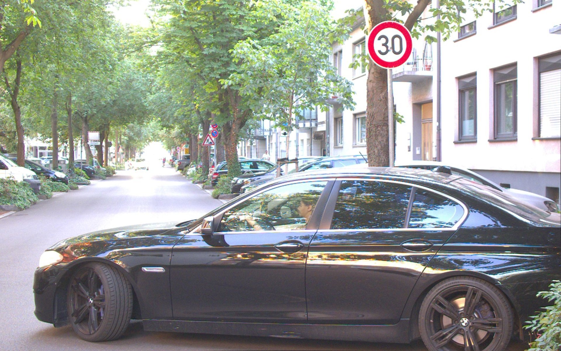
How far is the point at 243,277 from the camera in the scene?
7.58 metres

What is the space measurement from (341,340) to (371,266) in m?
0.60

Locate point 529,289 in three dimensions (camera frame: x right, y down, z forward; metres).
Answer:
(1.78, 0.83, 7.11)

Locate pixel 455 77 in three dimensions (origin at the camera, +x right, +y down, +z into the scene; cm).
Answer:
(545, -289, 3079)

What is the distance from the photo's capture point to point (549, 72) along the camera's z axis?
23.7m

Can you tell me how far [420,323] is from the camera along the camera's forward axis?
745 centimetres

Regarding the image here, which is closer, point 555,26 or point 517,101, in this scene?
point 555,26

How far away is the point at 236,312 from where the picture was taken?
25.5ft

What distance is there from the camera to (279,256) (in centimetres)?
761

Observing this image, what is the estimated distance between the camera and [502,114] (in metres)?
26.8

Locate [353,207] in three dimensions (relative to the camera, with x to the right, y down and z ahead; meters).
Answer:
(0.60, 0.28, 7.91)

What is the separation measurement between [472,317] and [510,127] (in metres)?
20.3

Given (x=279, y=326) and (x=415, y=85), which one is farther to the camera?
(x=415, y=85)

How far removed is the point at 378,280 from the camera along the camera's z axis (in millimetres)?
7384

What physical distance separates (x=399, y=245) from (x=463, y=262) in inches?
18.7

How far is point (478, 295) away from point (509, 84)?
20148mm

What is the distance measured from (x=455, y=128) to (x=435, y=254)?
2399 centimetres

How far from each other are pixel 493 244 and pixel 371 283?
0.93 m

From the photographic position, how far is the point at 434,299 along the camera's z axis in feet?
24.8

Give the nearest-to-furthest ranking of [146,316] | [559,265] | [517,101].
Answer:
[559,265], [146,316], [517,101]

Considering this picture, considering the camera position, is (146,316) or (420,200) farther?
(146,316)

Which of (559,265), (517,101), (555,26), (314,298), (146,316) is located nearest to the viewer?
(559,265)

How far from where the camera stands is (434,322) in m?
7.26
